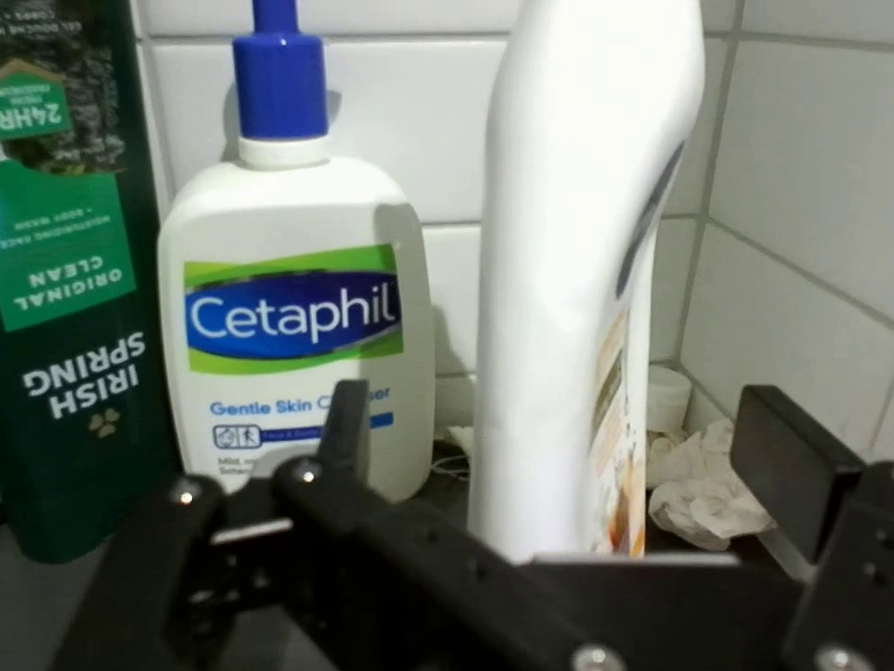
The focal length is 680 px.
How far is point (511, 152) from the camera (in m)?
0.134
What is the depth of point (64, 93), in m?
0.208
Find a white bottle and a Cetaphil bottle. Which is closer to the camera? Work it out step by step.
White bottle: pixel (554, 280), depth ≈ 13.5 cm
Cetaphil bottle: pixel (294, 219), depth ≈ 22.5 cm
Compare the depths: 13.5 < 22.5
Answer: white bottle
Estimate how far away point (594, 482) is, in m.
0.175
